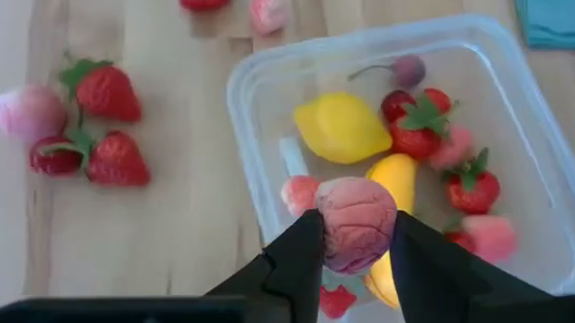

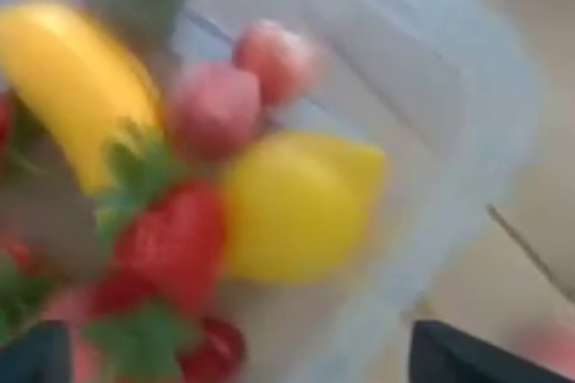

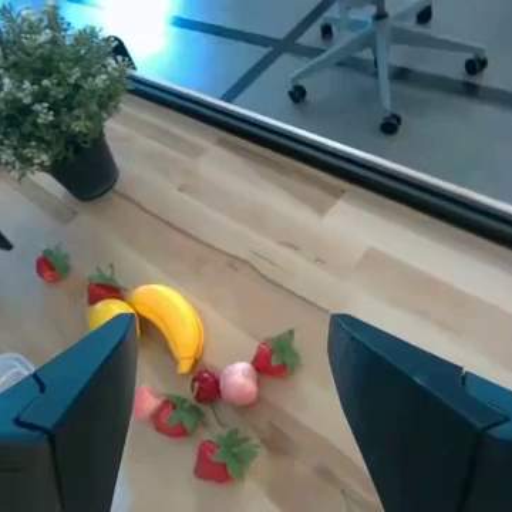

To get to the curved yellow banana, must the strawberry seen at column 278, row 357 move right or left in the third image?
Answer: left
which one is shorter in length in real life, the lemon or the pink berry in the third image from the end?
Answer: the pink berry
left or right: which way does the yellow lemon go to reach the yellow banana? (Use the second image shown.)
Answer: left
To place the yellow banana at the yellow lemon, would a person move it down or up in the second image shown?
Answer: down
